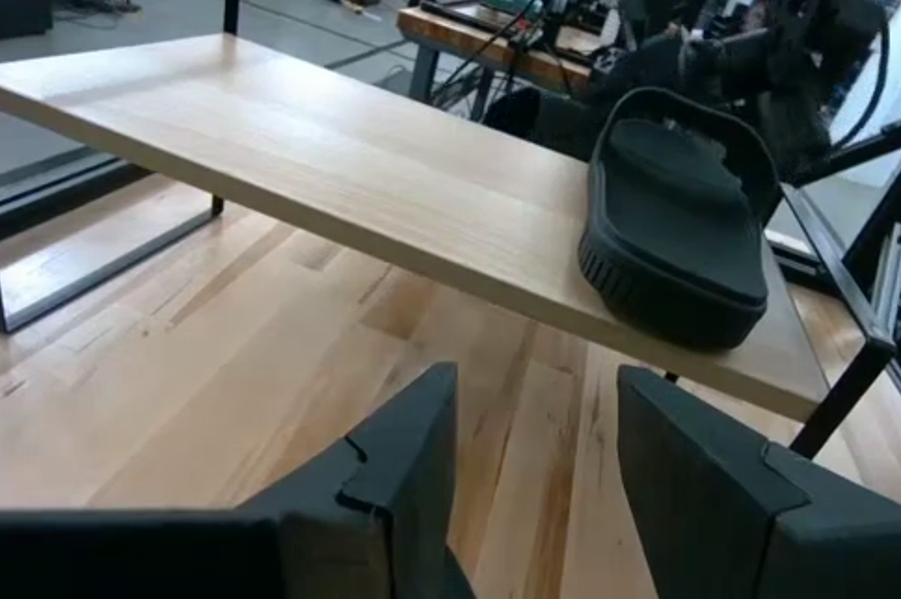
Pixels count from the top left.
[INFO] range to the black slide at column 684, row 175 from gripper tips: 10 inches
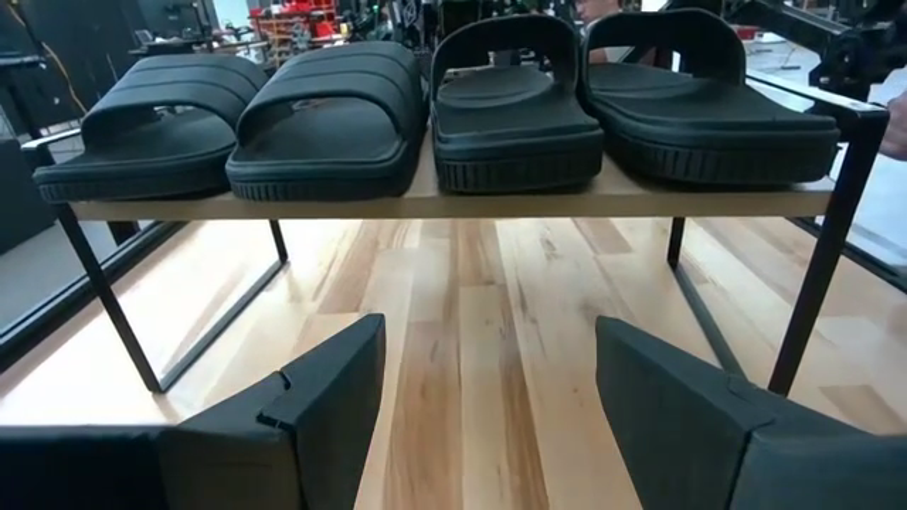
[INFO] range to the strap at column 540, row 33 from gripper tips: 10 inches
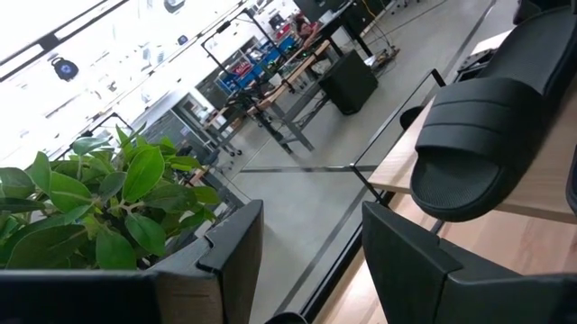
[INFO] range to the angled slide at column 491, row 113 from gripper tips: 9 inches
